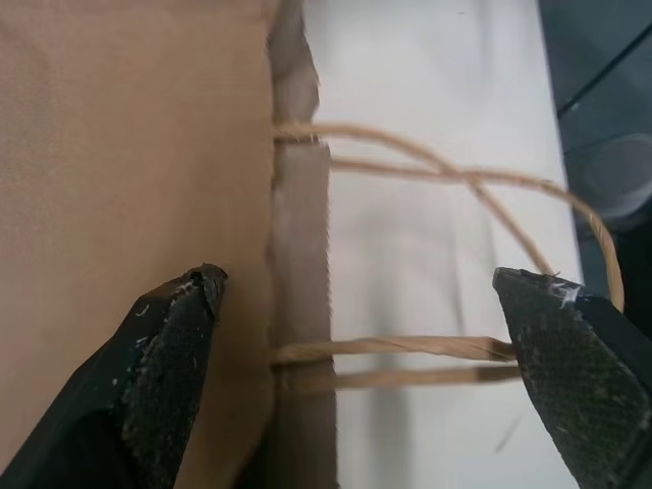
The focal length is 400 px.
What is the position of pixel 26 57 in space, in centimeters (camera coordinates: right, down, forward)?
(-8.2, -5.2, 10.9)

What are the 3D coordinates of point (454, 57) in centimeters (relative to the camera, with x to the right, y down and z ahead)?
(7.7, -11.1, 23.6)

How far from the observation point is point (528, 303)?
8.9 cm

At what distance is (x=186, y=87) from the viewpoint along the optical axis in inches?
4.58

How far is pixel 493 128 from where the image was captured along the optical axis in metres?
0.218

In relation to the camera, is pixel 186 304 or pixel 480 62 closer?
pixel 186 304

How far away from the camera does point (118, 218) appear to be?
0.103 m

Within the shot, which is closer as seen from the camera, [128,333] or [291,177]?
[128,333]

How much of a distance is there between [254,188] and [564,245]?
0.160 metres

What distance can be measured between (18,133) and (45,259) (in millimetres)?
36

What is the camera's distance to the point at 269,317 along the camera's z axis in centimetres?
10.4

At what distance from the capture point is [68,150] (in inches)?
4.14

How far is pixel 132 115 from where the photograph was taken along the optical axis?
111 mm

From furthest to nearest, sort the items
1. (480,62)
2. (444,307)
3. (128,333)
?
(480,62) → (444,307) → (128,333)

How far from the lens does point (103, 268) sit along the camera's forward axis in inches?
3.90

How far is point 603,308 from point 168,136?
11.1 centimetres

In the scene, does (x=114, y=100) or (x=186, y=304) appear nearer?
(x=186, y=304)

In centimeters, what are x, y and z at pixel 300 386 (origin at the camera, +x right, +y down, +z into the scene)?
(-0.7, 3.7, 10.5)

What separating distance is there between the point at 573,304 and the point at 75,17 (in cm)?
14.8

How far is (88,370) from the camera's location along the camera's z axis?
0.207 ft

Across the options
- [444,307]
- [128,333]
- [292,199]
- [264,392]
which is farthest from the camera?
[444,307]

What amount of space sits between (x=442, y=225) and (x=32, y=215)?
6.29 inches

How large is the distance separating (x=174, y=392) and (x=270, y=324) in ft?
0.113
